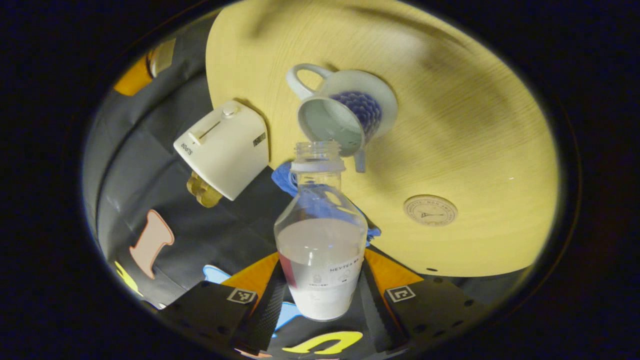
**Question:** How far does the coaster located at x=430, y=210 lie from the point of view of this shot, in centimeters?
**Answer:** 21.0

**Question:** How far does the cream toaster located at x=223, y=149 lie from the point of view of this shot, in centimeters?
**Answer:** 23.8

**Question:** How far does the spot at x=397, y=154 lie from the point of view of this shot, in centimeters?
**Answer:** 17.8

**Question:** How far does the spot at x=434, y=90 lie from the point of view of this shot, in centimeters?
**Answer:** 8.6

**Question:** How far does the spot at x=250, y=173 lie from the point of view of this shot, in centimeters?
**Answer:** 36.3

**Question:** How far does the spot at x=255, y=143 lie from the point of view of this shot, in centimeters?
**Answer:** 29.3

